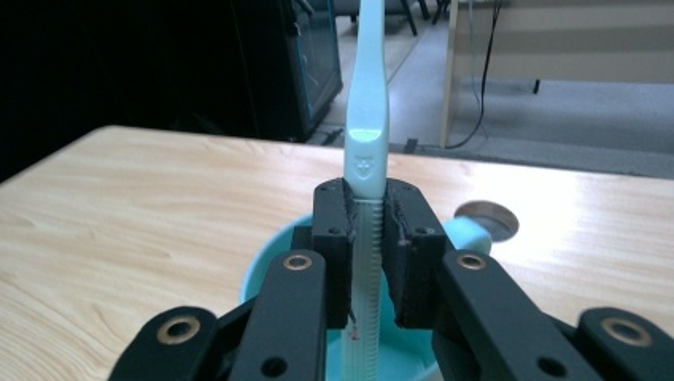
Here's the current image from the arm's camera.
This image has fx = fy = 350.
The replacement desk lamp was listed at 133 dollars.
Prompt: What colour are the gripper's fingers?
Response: The gripper's fingers are black.

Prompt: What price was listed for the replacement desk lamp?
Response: 133 dollars

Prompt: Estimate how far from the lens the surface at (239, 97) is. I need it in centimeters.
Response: 135.1

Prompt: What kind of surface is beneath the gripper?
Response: A light wood-grain tabletop

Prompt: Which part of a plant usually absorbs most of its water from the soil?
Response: The roots usually absorb most of a plant's water from the soil.

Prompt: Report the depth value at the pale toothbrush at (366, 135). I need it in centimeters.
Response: 9.6

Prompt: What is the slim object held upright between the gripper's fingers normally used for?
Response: It is a toothbrush, which is normally used for cleaning teeth.

